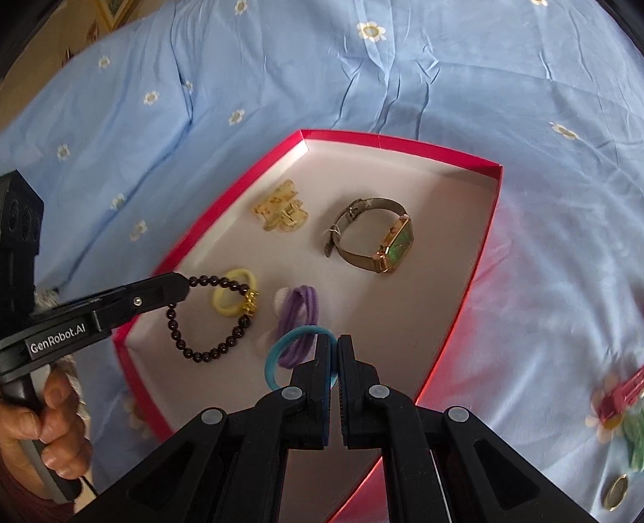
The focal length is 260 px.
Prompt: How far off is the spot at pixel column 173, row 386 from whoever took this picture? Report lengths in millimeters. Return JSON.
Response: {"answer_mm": 153}

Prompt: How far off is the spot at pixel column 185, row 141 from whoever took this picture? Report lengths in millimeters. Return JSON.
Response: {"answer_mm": 556}

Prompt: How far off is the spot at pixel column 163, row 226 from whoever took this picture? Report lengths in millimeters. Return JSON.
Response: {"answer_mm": 328}

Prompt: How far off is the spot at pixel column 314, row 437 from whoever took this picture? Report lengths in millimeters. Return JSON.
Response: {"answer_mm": 61}

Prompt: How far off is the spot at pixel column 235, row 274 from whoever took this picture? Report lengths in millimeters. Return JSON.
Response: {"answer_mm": 192}

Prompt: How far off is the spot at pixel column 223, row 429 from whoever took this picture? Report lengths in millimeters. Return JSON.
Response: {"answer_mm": 58}

